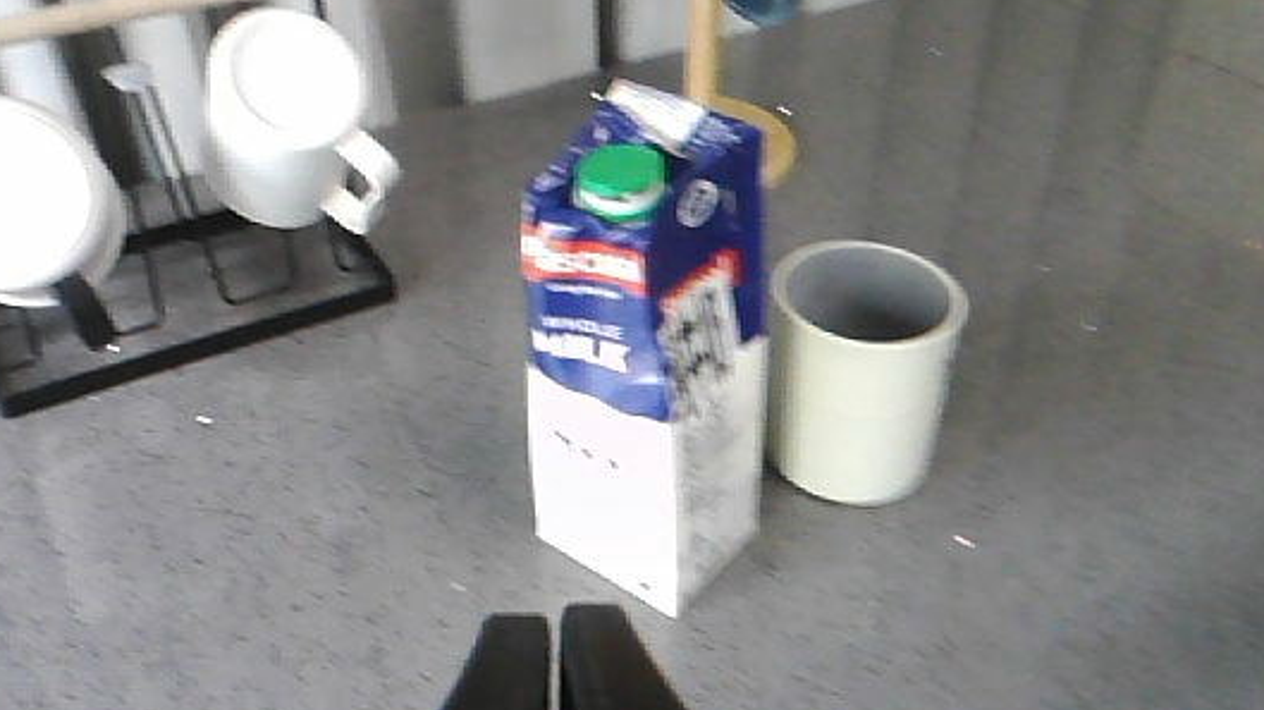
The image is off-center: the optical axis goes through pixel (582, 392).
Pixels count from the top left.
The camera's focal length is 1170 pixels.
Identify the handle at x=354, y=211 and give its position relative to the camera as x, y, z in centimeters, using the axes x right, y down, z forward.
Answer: (-12.3, -9.8, 64.2)
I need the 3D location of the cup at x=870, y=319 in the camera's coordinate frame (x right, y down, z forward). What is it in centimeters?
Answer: (14.1, -3.5, 57.1)
